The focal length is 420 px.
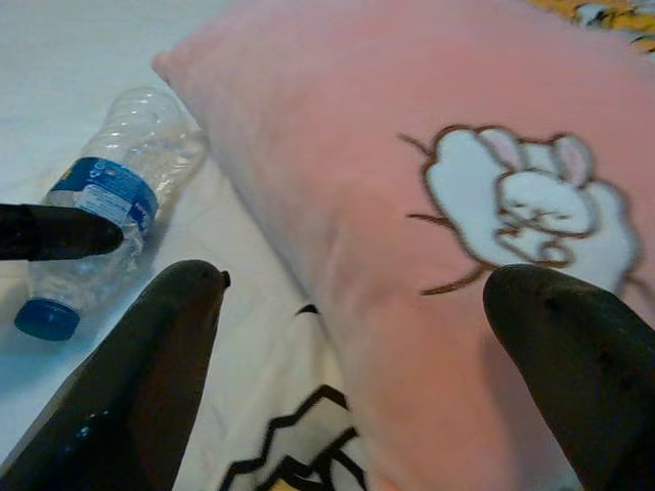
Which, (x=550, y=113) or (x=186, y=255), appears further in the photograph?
(x=186, y=255)

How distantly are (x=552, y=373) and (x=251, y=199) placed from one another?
0.663 feet

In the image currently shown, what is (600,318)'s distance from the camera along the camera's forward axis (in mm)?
69

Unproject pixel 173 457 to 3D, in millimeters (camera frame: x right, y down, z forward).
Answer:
(-27, 36, 71)

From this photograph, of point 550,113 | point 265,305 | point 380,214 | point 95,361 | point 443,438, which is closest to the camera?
point 95,361

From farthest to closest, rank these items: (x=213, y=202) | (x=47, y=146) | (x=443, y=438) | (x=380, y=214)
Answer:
(x=47, y=146) > (x=213, y=202) > (x=380, y=214) > (x=443, y=438)

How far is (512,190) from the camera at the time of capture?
15.7cm

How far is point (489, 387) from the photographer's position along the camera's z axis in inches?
5.05

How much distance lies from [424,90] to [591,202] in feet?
0.267

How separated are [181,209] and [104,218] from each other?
0.081 meters

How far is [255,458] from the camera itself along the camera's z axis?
214 mm

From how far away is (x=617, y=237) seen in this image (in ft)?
0.492

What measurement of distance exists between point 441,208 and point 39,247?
0.670ft

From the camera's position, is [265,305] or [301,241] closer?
[301,241]

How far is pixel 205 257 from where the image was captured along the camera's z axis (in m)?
0.302

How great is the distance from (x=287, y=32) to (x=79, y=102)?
1.034ft

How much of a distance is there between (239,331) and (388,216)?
0.152m

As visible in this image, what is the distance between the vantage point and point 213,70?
0.935 ft

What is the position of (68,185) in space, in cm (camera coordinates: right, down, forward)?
(-16.5, -3.7, 26.2)

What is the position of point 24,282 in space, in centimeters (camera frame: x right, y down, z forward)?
(-20.8, 2.6, 28.3)

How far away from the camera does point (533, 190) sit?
0.157m

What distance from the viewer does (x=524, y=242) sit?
0.146m
